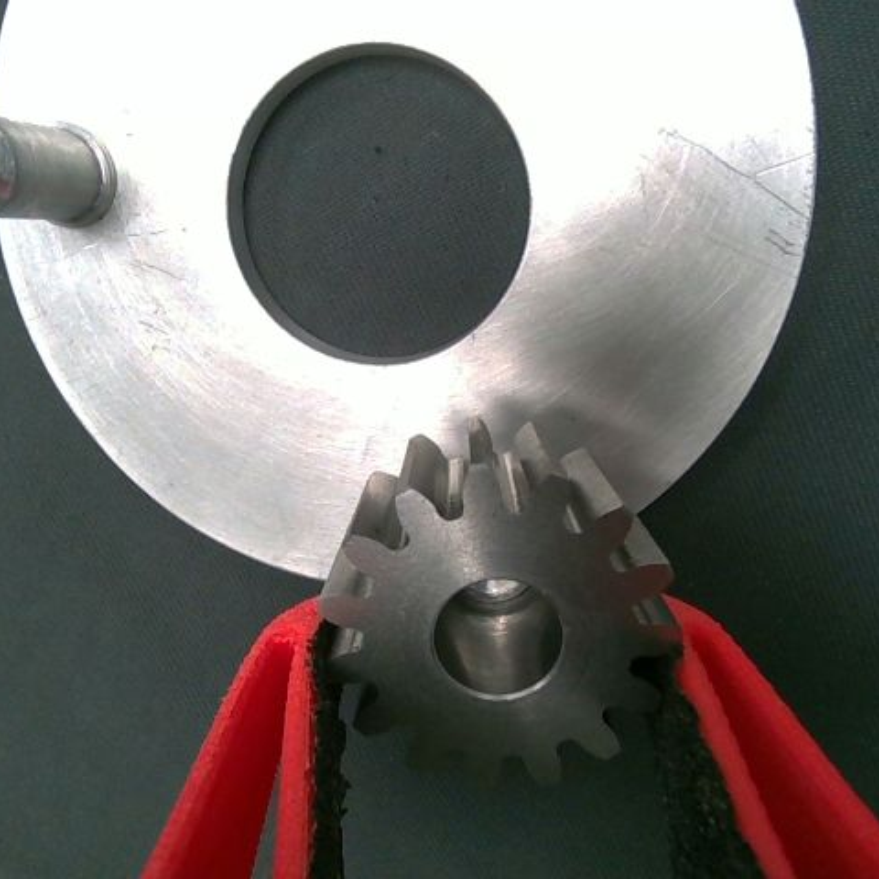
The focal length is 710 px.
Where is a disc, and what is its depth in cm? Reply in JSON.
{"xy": [661, 118], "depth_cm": 10.6}
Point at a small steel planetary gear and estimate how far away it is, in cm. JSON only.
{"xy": [552, 586], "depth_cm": 7.7}
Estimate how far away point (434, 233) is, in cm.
12.0
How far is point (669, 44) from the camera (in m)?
0.103
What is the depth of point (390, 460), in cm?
12.7
